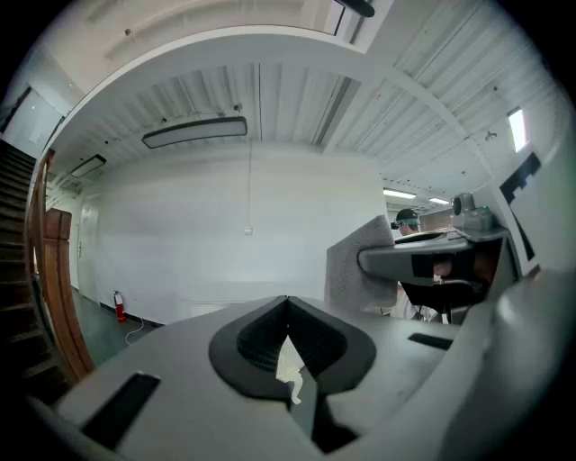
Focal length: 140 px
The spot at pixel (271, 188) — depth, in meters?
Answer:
Approx. 1.61 meters
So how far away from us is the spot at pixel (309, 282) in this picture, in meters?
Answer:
Approx. 1.52 meters
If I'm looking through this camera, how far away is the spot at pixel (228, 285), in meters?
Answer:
Approx. 1.41 meters
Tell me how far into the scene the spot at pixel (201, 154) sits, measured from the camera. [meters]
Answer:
Approx. 1.56 meters
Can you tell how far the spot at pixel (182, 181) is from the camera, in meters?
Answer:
Approx. 1.48 meters
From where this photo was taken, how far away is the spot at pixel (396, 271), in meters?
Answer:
Approx. 0.08 meters
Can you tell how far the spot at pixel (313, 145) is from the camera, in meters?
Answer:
Approx. 1.78 meters
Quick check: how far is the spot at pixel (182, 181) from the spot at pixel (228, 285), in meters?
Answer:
Approx. 1.47 meters
